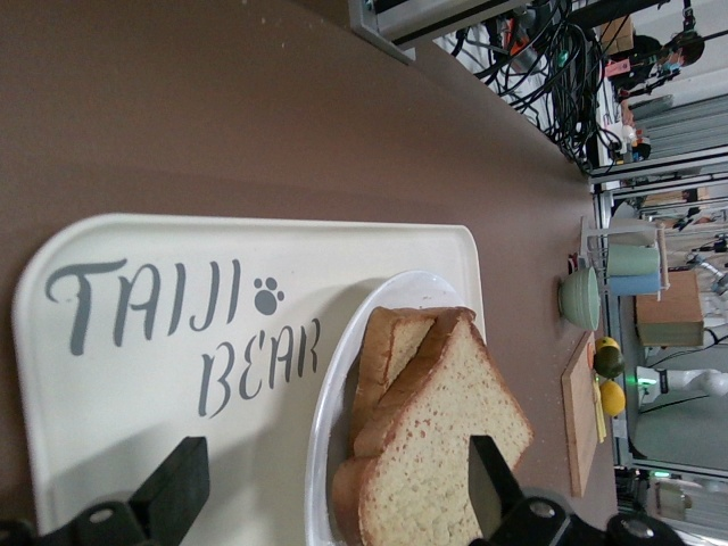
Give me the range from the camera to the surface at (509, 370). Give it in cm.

Around 54.4 centimetres.

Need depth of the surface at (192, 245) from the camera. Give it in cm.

Around 18.7 centimetres.

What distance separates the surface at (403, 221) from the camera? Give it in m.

Around 0.343 metres.

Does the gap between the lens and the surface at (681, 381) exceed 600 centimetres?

Nope.

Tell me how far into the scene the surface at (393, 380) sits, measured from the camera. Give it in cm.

Around 24.8 centimetres.

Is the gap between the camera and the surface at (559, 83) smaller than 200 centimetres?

Yep.

